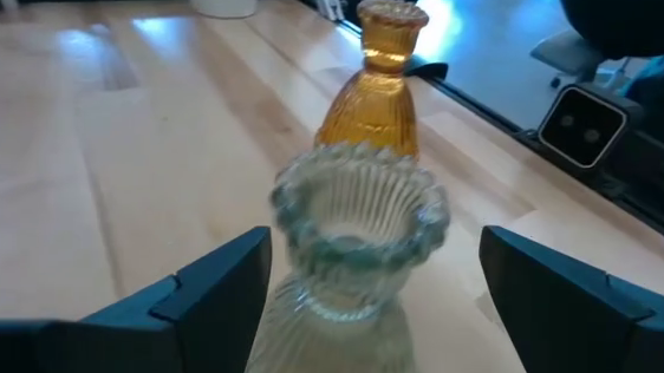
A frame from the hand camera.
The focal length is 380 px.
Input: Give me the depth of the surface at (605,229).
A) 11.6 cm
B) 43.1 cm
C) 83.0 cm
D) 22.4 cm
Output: D)
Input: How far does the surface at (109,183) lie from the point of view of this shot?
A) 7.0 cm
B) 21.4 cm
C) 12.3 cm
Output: B)
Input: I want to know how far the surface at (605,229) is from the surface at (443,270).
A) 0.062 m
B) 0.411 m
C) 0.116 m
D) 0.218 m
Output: C)
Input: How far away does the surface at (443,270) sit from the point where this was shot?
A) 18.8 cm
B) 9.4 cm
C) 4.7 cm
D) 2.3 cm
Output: A)
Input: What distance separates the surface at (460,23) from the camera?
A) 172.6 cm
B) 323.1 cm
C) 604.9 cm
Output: B)
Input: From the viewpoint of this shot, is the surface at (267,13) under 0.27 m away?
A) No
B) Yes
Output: A)
